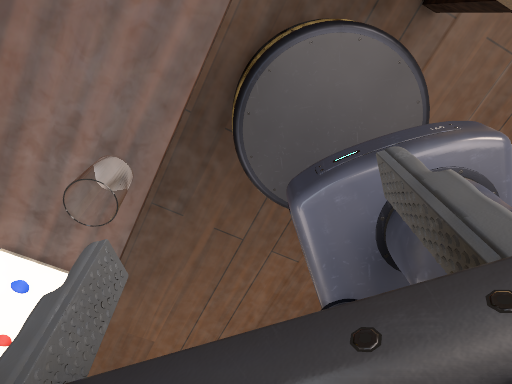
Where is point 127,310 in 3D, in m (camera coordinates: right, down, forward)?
(-0.562, 0.519, 1.690)

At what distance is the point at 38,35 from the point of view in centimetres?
52.8

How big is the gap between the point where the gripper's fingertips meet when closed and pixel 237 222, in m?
1.384

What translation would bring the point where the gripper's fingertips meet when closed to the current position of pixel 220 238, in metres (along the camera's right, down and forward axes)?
(-0.139, 0.178, 1.405)

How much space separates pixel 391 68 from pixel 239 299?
1121 mm

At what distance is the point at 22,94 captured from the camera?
560mm

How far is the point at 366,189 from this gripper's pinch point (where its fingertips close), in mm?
353

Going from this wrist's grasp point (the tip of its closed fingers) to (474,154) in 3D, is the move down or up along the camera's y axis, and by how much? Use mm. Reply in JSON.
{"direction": "up", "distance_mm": 55}

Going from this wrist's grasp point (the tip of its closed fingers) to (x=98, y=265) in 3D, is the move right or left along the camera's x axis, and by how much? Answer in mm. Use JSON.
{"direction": "left", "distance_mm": 54}

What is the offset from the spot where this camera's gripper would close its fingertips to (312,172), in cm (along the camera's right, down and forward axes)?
(8.0, -3.6, 35.9)

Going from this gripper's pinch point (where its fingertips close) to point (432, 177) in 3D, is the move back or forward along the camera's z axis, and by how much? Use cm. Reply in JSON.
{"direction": "back", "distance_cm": 4.0}

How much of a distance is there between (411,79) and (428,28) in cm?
31.8

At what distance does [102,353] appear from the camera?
70.40 inches

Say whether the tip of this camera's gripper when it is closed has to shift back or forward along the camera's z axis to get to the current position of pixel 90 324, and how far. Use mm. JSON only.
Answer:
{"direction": "back", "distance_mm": 29}

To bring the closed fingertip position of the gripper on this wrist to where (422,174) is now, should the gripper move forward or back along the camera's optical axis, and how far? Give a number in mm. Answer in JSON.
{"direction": "back", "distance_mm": 37}

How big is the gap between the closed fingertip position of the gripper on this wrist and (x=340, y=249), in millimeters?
383

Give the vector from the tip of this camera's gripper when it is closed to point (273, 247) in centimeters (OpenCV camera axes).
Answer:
(7.7, 21.8, 143.5)

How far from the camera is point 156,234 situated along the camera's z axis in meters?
1.538

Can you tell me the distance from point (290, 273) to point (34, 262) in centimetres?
113.7

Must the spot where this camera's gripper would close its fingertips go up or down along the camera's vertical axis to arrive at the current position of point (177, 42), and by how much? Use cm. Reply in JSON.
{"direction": "up", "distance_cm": 21.9}
